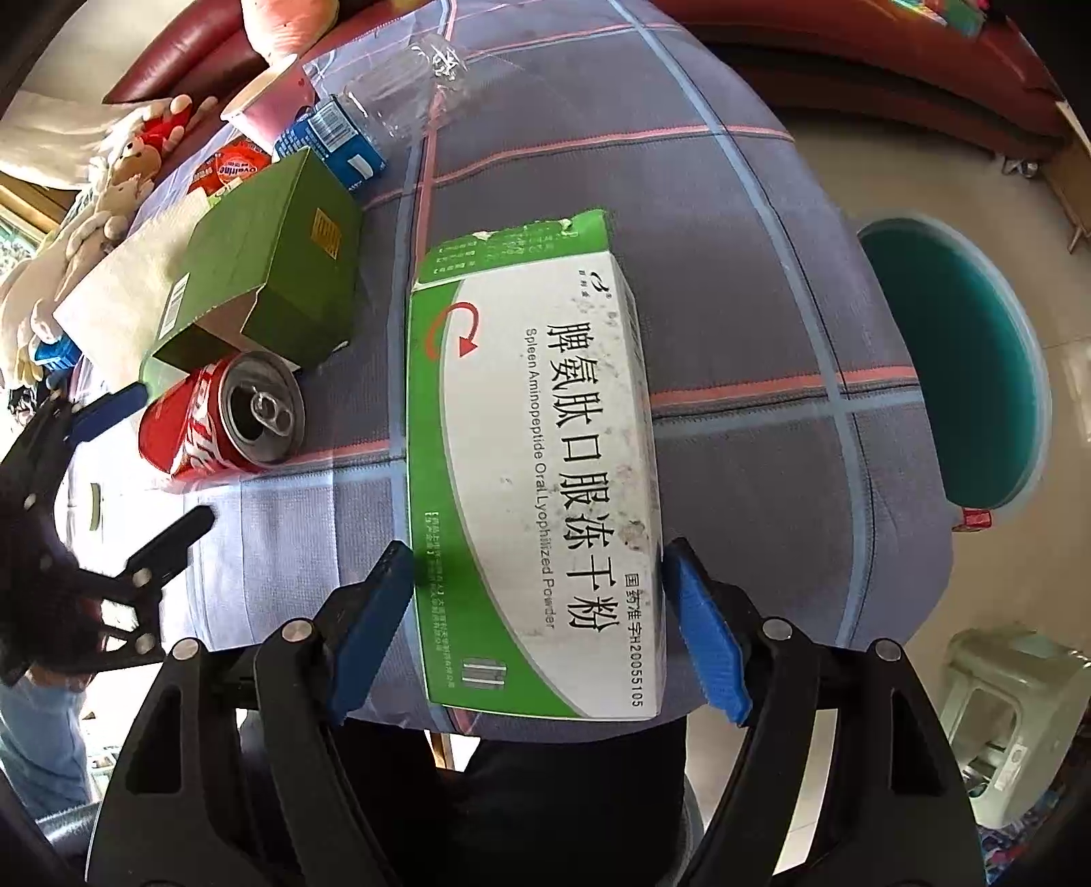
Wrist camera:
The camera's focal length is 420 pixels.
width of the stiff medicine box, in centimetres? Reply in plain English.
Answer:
The span of the stiff medicine box from edge to edge is 7.1 centimeters.
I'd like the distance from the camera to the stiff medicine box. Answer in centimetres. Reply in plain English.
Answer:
The stiff medicine box is at a depth of 11.2 centimeters.
